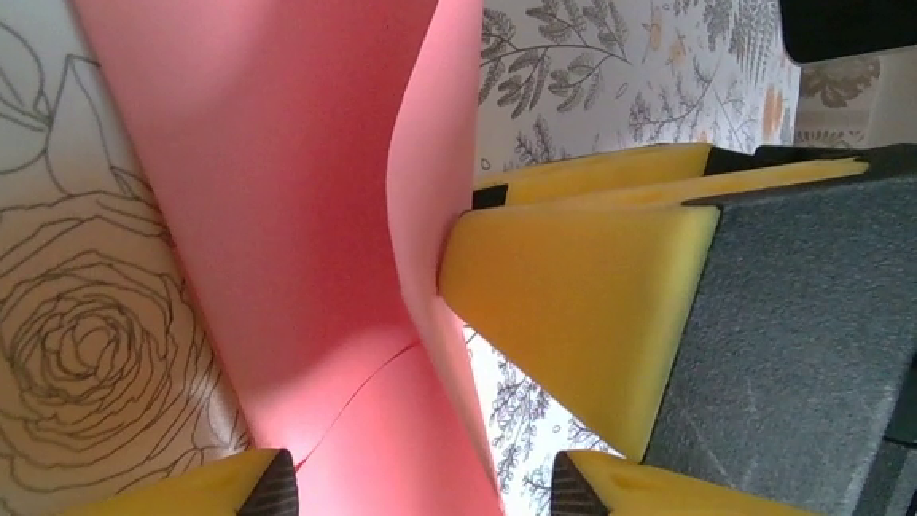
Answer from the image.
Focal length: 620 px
Vertical direction from the gripper axis to the sheet at <632, 24> in wrist view	up
jaw alignment to the pink paper at <282, 16>	left by 0.021 metres, then up by 0.063 metres
left/right shift for the sheet at <632, 24>	right by 0.073 metres
fingers to the sheet at <632, 24> forward along the gripper's axis	0.154 metres
TCP approach offset of the pink paper at <282, 16>	0.028 metres
